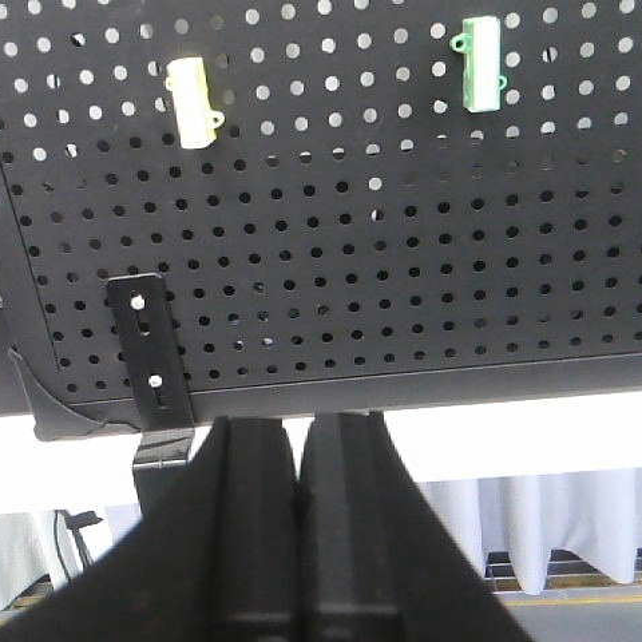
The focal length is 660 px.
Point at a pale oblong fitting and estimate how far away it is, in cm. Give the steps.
Position in the image: (199, 121)
Endpoints: (184, 58), (206, 146)
Size in pixels = sqrt((206 - 184)**2 + (146 - 58)**2) = 91 px
Real size ~ 3.9 cm
Depth = focal length * real size / size in pixels = 660 * 3.9 / 91 = 28.3 cm
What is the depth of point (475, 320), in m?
0.347
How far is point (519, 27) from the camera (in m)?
0.293
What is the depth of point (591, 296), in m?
0.336
